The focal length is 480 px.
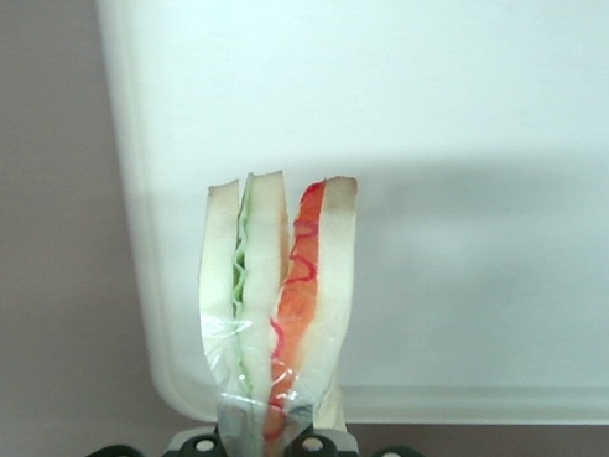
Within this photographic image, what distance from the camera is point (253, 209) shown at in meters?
0.164

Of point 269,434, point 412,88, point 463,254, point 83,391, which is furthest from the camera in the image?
point 83,391

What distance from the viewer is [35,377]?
30.2 centimetres

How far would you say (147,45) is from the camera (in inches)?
9.49

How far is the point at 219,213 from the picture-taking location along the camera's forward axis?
0.542 ft

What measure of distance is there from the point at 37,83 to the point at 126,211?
0.078m

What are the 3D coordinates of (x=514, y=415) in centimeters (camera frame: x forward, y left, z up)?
(28.7, -12.9, -11.5)

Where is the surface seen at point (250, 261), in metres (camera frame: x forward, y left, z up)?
(0.155, 0.017, -0.011)

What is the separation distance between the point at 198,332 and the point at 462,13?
22.0 centimetres

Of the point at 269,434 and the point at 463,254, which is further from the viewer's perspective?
the point at 463,254

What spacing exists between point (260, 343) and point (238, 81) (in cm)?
14.9

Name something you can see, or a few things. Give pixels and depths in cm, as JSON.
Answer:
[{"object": "wedge", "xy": [282, 310], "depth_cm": 14.5}]

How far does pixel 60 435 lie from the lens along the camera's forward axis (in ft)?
1.028

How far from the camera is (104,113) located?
0.254 meters

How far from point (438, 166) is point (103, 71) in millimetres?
178

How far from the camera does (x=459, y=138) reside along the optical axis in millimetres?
245

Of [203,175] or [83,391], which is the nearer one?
[203,175]

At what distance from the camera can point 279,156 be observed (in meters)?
0.253
